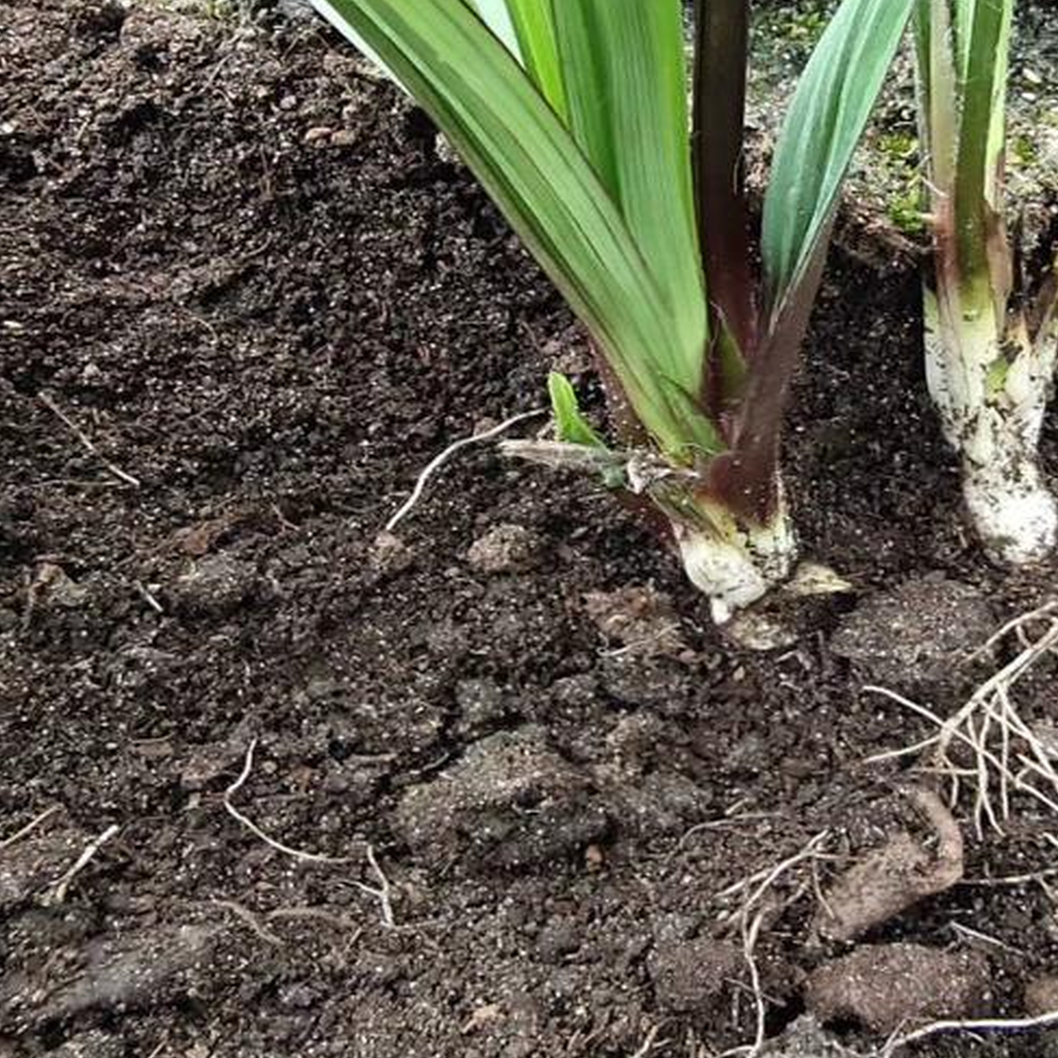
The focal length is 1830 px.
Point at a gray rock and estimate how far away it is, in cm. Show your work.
Pixel: (502, 804)
Opposite edges: (394, 817), (592, 794)
Apparent span = sqrt((592 - 394)^2 + (817 - 794)^2) = 199 px
Real span: about 4.0 cm
Distance = focal length * real span / apparent span = 1830 * 4.0 / 199 = 36.8 cm
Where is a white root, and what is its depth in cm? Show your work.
Pixel: (993, 426)
Opposite edges: (963, 307), (1028, 561)
Apparent span = sqrt((1028 - 963)^2 + (561 - 307)^2) = 262 px
Real span: about 6.0 cm
Distance = focal length * real span / apparent span = 1830 * 6.0 / 262 = 41.9 cm
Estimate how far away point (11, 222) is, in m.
0.436
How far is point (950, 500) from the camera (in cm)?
42.5
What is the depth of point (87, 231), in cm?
44.1
